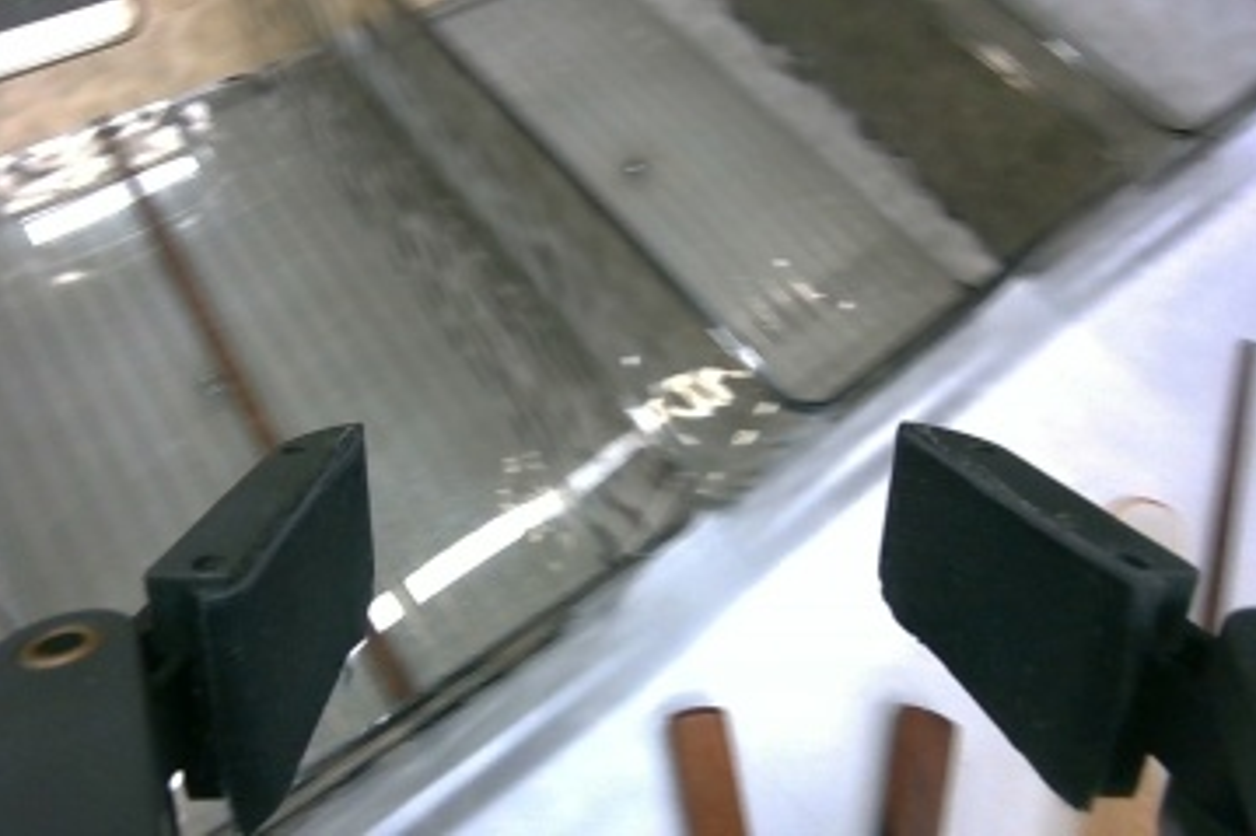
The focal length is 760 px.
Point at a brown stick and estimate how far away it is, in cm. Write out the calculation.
Location: (697, 725)
Opposite edges: (676, 778), (731, 768)
Apparent span = √((731 - 676)² + (778 - 768)²) = 56 px
True span ≈ 1.5 cm
Distance from the camera = focal length × true span / apparent span = 760 × 1.5 / 56 = 20.4 cm
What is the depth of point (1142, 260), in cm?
31.7
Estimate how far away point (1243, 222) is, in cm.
33.3
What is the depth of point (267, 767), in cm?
7.0
